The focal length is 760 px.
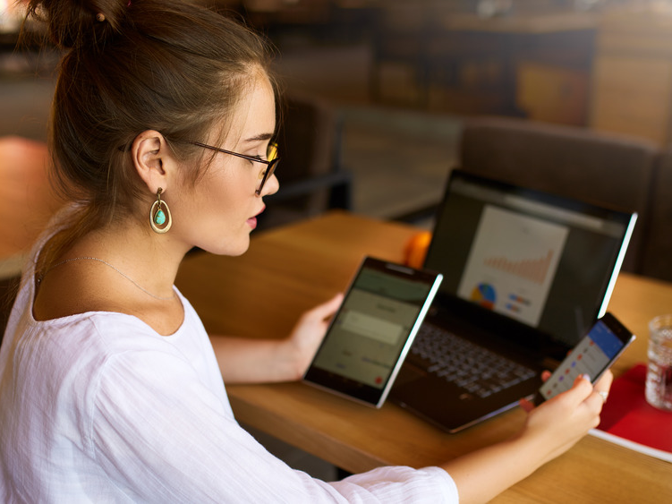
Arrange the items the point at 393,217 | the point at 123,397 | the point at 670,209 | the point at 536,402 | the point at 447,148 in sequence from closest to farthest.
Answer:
the point at 123,397
the point at 536,402
the point at 670,209
the point at 393,217
the point at 447,148

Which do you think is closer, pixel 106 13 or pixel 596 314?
pixel 106 13

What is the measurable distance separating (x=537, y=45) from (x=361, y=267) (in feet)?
20.0

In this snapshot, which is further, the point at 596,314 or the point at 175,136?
the point at 596,314

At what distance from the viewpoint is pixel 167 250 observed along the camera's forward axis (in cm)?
101

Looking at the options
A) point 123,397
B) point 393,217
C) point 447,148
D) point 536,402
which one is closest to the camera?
point 123,397

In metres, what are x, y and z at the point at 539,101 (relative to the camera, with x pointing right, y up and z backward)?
(1.69, 1.25, -6.30)

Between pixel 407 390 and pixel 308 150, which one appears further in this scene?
pixel 308 150

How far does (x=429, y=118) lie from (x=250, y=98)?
592 cm

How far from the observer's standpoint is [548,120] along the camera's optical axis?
245 inches

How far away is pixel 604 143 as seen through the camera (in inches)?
88.4

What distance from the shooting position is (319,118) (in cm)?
290

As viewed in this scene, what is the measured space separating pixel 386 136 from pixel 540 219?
219 inches

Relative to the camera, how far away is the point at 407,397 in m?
1.15

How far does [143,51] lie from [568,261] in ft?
2.41

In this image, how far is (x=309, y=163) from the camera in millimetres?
2874

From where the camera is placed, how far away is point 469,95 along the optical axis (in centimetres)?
698

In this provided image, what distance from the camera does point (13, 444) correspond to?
2.88 feet

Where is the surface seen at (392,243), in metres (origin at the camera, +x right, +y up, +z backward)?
(0.14, 0.02, -1.85)

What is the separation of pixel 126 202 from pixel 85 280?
109mm

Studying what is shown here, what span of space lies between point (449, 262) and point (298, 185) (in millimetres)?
1263

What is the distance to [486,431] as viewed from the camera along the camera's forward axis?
1.08 m

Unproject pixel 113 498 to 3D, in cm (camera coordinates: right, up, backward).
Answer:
(-24, -27, -84)
